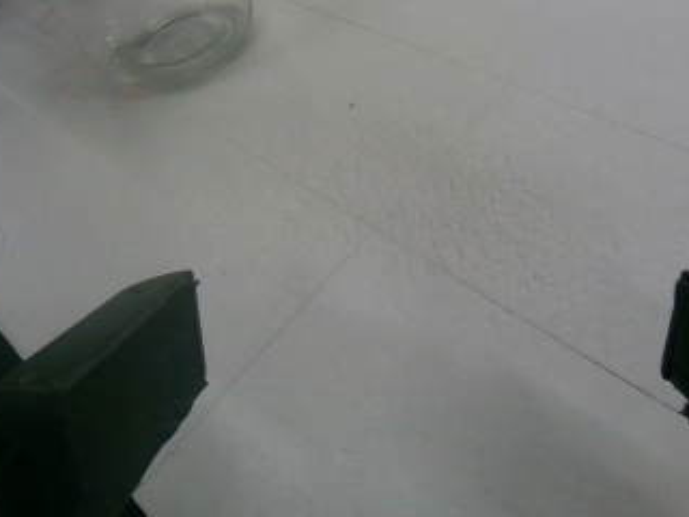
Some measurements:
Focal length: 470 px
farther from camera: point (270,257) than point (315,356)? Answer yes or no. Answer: yes
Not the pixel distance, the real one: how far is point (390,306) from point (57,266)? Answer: roughly 0.129 metres
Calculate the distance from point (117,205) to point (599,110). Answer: roughly 0.199 metres
